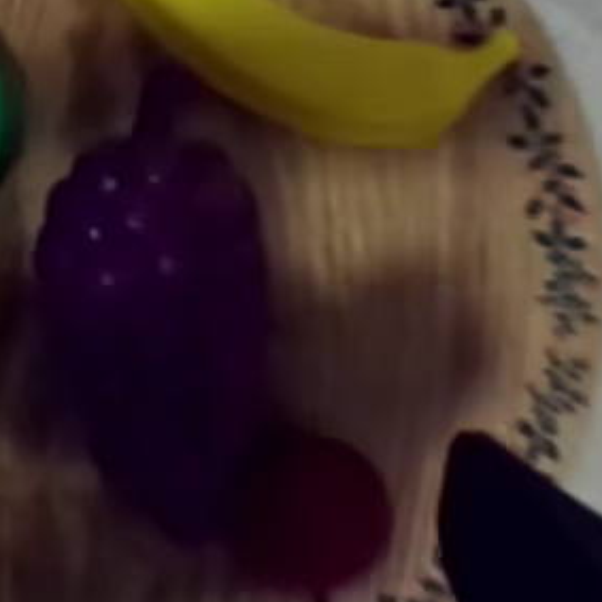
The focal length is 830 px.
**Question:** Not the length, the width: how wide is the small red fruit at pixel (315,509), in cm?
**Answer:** 4.2 centimetres.

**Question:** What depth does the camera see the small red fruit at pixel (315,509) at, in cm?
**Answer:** 21.5 centimetres.

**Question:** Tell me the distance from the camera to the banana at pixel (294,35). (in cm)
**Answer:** 22.4 centimetres.

